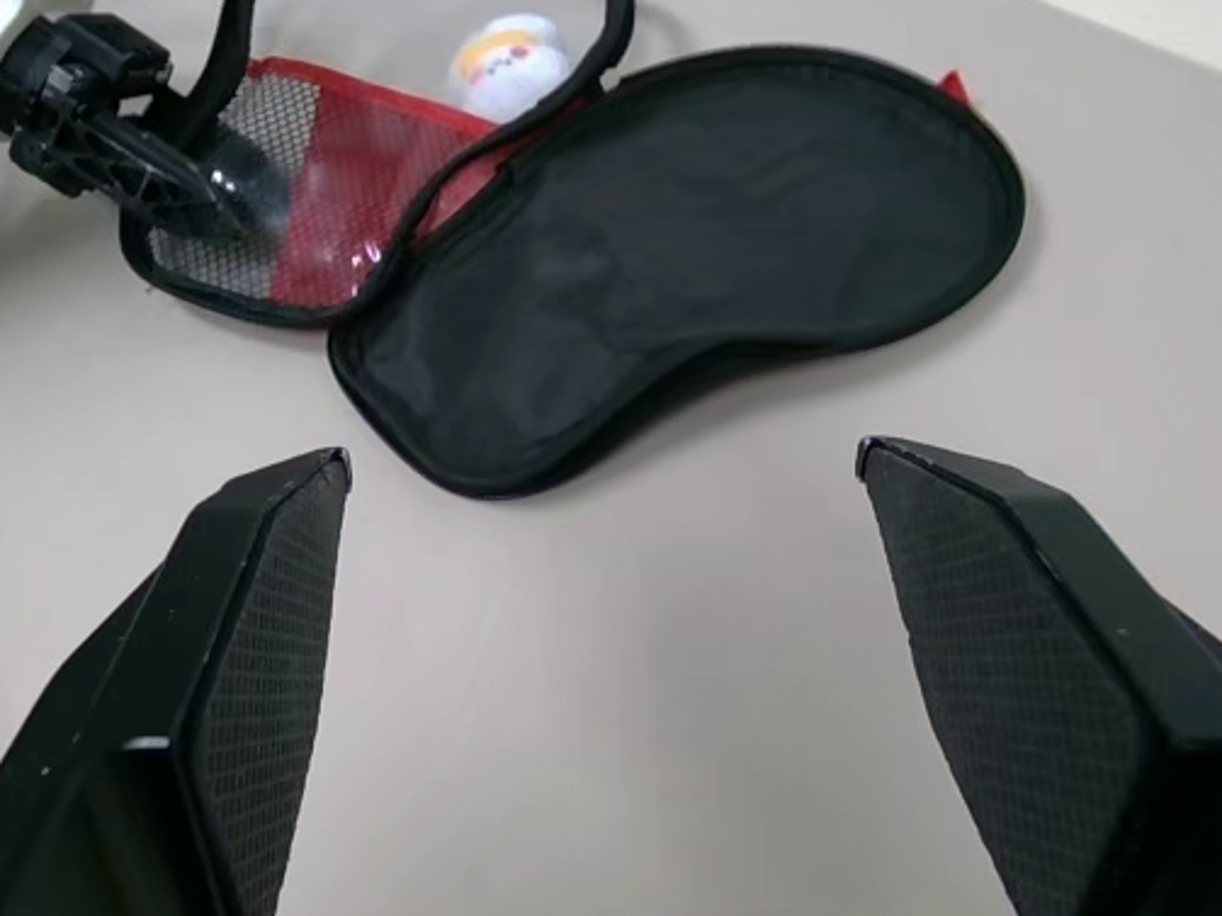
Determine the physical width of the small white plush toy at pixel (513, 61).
2.2 inches.

